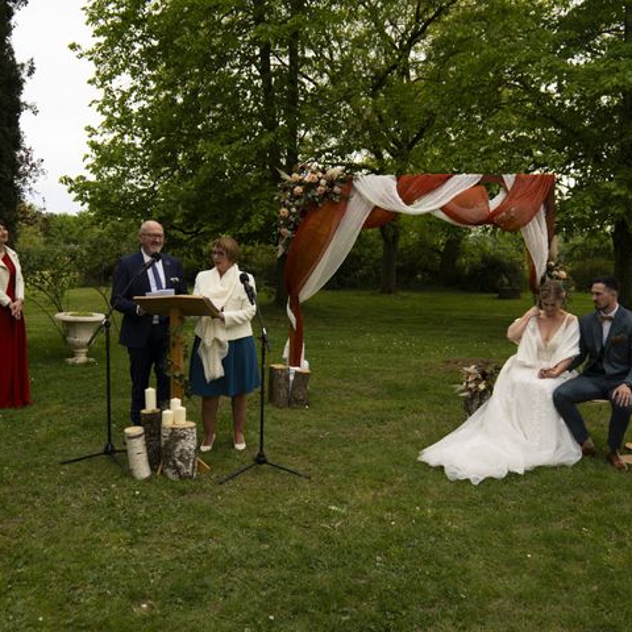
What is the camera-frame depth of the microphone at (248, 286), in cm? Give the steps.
Edges: (243, 272), (254, 305)
Physical span parallel to the image plane ~ 28.6 cm
Span in the image = sqrt((254 - 243)**2 + (305 - 272)**2) = 35 px
Focal length ~ 610 px
Distance = focal length * physical span / span in the image = 610 * 28.6 / 35 = 498.5 cm
